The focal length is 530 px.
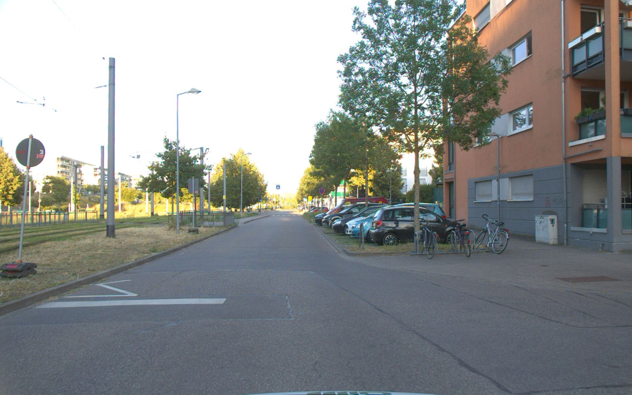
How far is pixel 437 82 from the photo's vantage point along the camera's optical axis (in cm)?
1708

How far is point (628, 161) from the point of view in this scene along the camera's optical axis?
17.9 meters

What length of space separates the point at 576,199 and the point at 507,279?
8.42 meters

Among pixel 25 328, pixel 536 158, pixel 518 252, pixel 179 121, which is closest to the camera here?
pixel 25 328

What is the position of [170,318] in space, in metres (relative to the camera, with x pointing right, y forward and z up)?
(-2.12, 7.47, -1.66)

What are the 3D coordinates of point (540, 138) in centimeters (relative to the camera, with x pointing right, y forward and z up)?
(867, 2102, 210)

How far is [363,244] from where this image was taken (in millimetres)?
21785

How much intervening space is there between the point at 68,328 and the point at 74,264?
25.1ft

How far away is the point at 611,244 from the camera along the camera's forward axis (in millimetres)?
16367

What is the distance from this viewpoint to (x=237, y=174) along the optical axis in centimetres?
7649

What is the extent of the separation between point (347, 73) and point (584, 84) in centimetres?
846

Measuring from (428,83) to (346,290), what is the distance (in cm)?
833

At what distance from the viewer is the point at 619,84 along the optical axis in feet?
53.3

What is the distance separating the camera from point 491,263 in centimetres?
1459

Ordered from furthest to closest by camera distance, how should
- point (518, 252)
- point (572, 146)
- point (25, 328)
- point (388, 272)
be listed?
point (572, 146) > point (518, 252) > point (388, 272) > point (25, 328)

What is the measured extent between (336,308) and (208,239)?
18980 mm

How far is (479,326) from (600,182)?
569 inches

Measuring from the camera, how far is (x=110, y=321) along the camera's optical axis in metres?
7.31

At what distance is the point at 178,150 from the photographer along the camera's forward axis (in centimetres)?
2834

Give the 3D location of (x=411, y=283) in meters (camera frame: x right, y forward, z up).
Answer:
(1.89, 11.17, -1.79)

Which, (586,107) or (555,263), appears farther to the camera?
(586,107)

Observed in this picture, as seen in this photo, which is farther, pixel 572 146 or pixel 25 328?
pixel 572 146

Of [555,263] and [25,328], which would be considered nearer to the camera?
[25,328]
